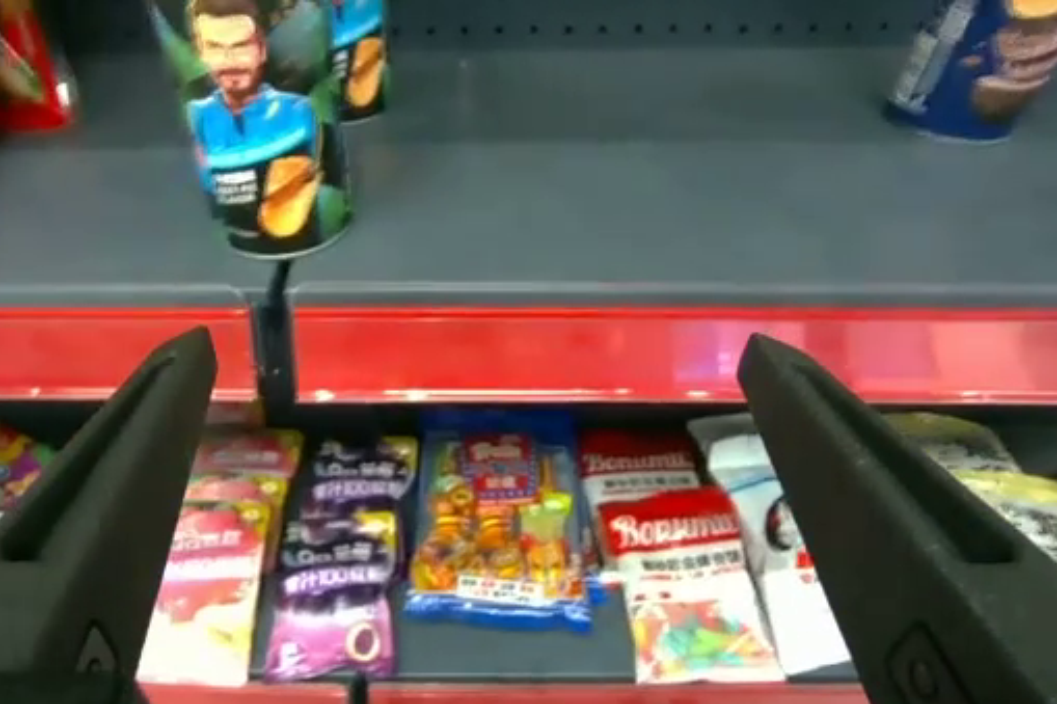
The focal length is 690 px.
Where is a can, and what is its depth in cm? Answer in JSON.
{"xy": [246, 48], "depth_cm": 24.4}
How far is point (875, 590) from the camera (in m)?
0.09
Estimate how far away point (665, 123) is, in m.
0.40
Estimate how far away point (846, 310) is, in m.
0.28
